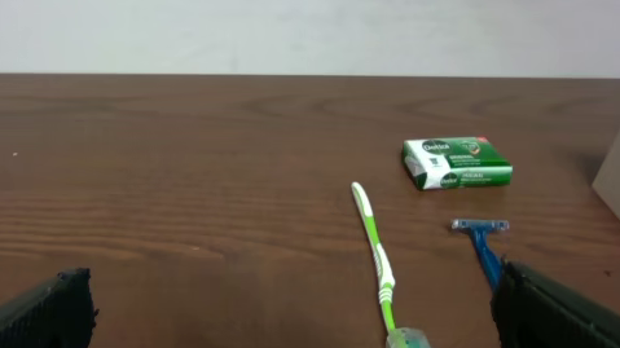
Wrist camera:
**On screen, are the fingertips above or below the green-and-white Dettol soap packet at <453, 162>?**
below

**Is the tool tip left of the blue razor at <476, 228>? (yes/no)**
yes

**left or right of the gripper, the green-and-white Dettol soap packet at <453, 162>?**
right

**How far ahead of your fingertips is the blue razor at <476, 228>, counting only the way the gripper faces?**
about 202 mm

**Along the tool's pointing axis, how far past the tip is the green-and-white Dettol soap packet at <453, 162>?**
about 265 mm

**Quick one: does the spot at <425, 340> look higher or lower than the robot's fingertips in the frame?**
lower

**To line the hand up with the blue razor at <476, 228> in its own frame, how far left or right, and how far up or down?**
155 mm to the right / 143 mm down

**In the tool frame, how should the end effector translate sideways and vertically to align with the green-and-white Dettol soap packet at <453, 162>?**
154 mm to the right / 117 mm down

